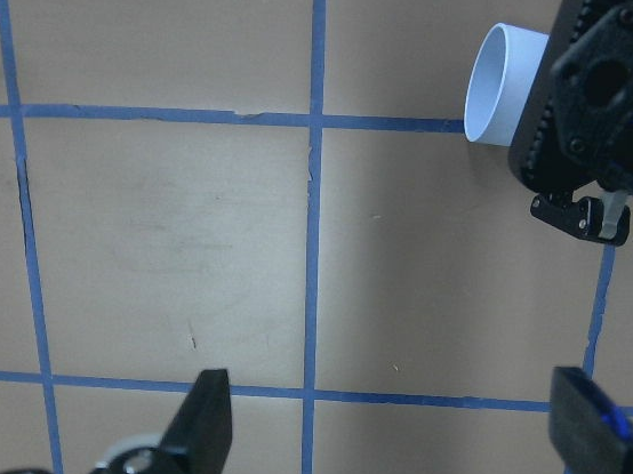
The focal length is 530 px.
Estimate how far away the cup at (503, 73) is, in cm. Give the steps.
True span ~ 7.4 cm
Endpoints: (480, 142), (519, 27)
Span in pixels = sqrt((519 - 480)**2 + (142 - 27)**2) = 121 px
Depth = focal length * true span / span in pixels = 530 * 7.4 / 121 = 32.4 cm
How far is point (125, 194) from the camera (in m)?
0.435
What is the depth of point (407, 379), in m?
0.467
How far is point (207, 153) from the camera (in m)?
0.423
